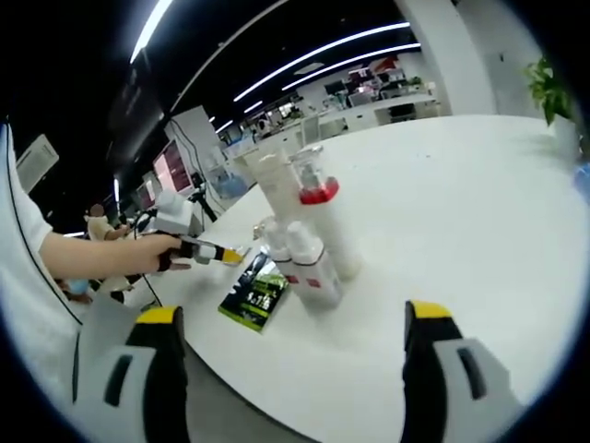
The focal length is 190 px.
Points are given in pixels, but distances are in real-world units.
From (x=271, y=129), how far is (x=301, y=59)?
2.090 m

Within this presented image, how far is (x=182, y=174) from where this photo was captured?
0.682m

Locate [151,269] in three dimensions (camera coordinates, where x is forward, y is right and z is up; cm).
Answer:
(25.5, -23.9, -8.4)

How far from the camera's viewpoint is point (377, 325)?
0.168m

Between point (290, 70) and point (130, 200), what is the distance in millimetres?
5430

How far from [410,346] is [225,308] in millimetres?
292

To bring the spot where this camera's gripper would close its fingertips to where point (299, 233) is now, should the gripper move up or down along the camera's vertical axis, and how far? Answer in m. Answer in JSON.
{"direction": "up", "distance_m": 0.043}

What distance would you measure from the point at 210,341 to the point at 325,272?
8.39 inches

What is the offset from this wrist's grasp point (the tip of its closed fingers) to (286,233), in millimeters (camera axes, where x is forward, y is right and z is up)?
(56, -18, 42)

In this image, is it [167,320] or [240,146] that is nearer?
[167,320]

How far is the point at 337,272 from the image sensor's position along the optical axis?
0.236 meters

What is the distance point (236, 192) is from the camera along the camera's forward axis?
361.3cm

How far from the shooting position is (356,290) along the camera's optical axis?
0.722 ft

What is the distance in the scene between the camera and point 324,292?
0.197m

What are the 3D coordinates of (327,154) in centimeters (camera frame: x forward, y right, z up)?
(79.5, 14.9, 28.4)

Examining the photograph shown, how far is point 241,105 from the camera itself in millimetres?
4726

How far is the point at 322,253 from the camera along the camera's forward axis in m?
0.184

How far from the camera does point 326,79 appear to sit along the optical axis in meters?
4.282

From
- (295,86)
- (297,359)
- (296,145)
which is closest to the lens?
(297,359)

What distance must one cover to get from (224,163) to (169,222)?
374.5 cm

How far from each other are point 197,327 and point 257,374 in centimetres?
16.1

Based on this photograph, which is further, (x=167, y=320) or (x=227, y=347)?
(x=227, y=347)

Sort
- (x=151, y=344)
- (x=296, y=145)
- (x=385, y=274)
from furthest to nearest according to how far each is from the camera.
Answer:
(x=296, y=145) > (x=385, y=274) > (x=151, y=344)

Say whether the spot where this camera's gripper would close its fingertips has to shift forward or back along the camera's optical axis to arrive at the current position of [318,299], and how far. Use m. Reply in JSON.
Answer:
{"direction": "forward", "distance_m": 0.086}

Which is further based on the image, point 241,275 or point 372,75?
point 372,75

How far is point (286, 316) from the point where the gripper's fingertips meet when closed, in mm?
128

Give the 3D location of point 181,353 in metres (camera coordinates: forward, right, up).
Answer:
(0.064, -0.053, -0.063)
